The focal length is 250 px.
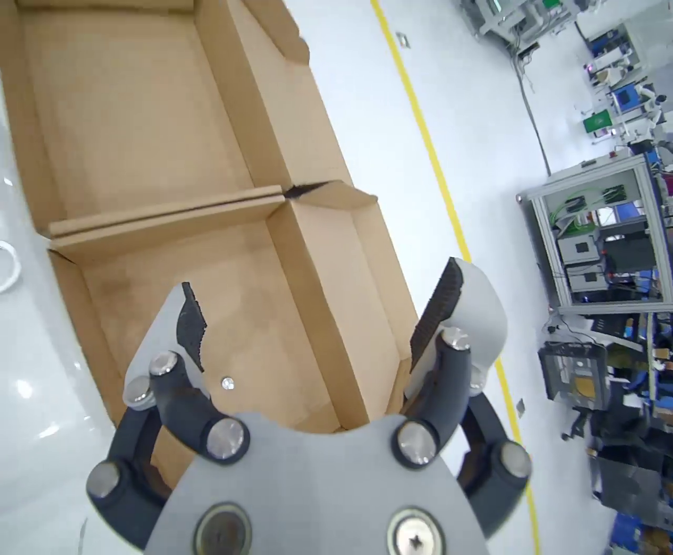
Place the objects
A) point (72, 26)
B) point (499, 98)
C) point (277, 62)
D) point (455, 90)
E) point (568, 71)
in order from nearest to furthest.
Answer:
point (72, 26) → point (277, 62) → point (455, 90) → point (499, 98) → point (568, 71)

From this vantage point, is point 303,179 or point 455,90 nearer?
point 303,179

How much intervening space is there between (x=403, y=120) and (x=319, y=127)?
1.432m

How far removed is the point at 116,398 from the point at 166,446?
0.307 ft

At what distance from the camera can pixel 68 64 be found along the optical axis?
25.0 cm

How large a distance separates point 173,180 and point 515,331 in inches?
97.96

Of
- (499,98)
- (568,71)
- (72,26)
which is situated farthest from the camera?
(568,71)

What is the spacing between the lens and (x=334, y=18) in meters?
1.449

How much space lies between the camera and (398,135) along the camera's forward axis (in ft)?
5.181

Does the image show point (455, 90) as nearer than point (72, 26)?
No

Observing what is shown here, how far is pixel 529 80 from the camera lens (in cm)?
314.9

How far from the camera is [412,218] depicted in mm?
1537

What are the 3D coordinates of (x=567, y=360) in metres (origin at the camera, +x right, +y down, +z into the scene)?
(2.073, 0.784, 2.008)

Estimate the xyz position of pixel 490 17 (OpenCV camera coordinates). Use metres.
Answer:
(1.784, -2.682, 2.422)

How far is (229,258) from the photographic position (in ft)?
1.032

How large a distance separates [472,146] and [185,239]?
2.457 m

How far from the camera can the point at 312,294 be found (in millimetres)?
319

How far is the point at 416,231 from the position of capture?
1.541 meters

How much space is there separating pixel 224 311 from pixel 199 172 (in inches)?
6.83

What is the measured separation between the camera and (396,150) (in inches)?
61.09

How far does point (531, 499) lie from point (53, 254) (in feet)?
10.441

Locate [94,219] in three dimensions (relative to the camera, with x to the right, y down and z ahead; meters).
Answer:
(-0.186, -0.040, 0.201)

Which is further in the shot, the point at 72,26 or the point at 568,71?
the point at 568,71
